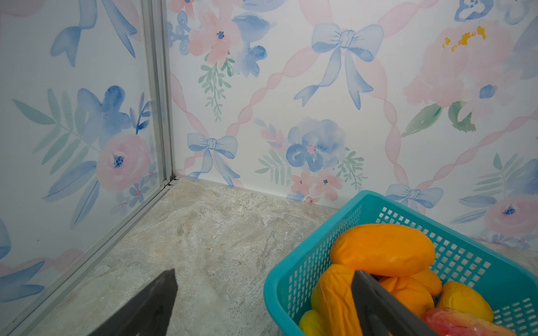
forward reach from fingertips to the teal basket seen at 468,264 ... 15.7 cm
jaw tip to the mango seen at 387,250 distance ... 25.4 cm
lateral move to align with the teal basket ... 34.8 cm right
